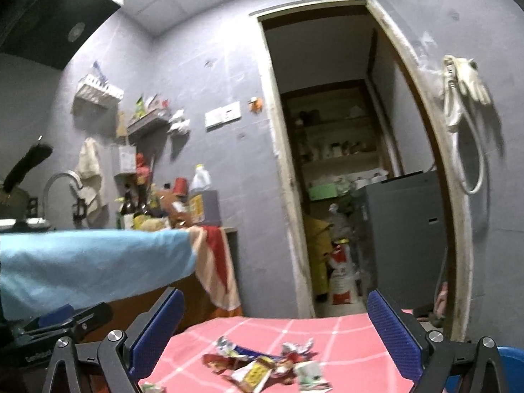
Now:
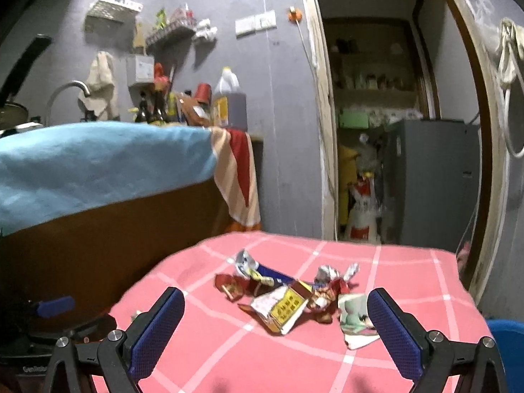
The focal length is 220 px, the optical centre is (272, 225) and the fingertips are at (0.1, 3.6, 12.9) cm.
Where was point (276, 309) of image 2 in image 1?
[248, 377]
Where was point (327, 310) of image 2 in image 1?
[288, 375]
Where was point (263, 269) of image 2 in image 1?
[239, 349]
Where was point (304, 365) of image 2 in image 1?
out of view
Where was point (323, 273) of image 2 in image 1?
[287, 347]
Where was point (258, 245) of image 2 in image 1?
[236, 329]
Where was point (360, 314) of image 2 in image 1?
[313, 375]
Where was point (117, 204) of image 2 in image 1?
[120, 300]
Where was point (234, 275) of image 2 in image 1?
[217, 355]
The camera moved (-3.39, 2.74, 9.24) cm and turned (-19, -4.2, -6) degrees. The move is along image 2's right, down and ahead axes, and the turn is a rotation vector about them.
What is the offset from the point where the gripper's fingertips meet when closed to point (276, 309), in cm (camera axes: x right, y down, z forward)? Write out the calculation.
In image 1: (248, 377)
Lens distortion: too large to triangulate
Depth by eye ≈ 20.3 cm
Right of the camera ≈ 0.3 cm
Down from the camera ≈ 8.3 cm
Offset = (right, down, depth) - fingertips = (0.3, 8.3, 20.3) - (0.1, 3.6, 12.9) = (0.2, 4.7, 7.4) cm
Between the fingers? no
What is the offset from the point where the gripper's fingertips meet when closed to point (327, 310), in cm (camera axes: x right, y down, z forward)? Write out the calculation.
In image 1: (288, 375)
Lens distortion: too large to triangulate
Depth by eye ≈ 21.7 cm
Right of the camera ≈ 5.9 cm
Down from the camera ≈ 9.1 cm
Offset = (right, down, depth) - fingertips = (5.9, 9.1, 21.7) - (0.1, 3.6, 12.9) = (5.8, 5.5, 8.8) cm
Between the fingers? no
